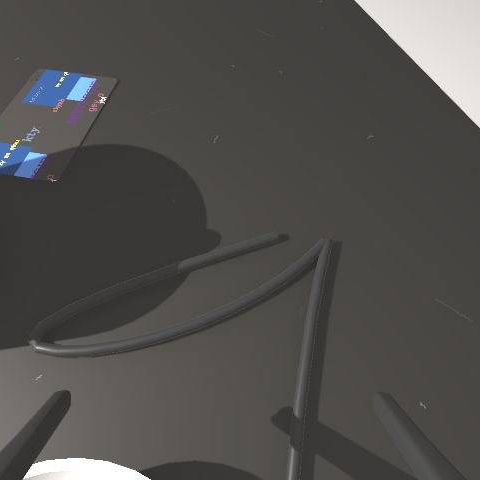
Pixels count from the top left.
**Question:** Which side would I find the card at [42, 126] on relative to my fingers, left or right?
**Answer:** Left.

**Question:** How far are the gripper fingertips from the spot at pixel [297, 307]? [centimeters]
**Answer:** ~6.9cm.

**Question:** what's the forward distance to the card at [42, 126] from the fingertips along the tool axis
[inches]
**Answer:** ~5.5in.

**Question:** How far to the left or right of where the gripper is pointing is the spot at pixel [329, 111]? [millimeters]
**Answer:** Right by 60mm.

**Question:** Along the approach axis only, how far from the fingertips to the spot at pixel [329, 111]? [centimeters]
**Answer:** ~14.4cm.

